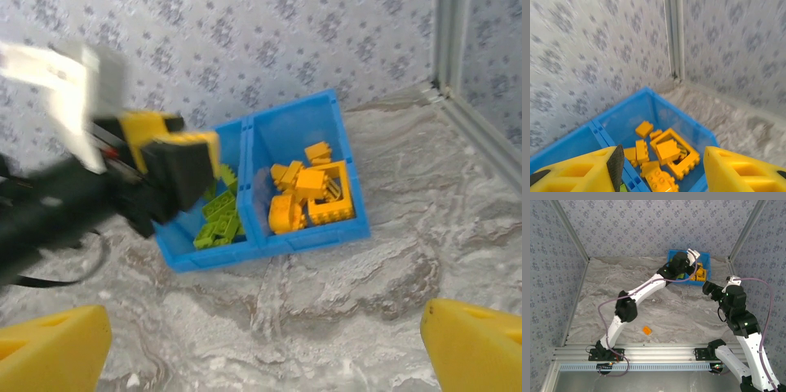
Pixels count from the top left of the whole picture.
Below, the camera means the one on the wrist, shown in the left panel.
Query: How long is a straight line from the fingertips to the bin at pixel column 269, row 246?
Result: about 0.357 m
